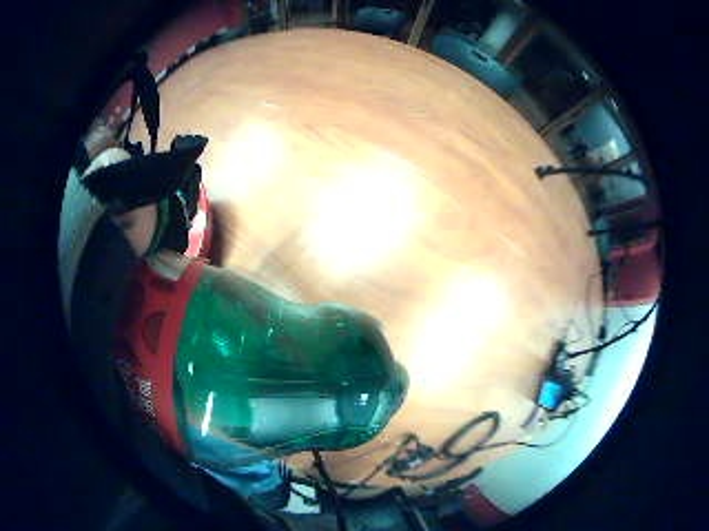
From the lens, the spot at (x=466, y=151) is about 27.8 cm away.
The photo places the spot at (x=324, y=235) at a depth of 24.2 cm.
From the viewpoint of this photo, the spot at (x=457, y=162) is 27.0 cm away.
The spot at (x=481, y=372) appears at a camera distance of 26.5 cm.
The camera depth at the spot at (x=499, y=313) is 27.2 cm.
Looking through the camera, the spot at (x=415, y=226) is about 24.5 cm away.
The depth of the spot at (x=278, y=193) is 24.4 cm.
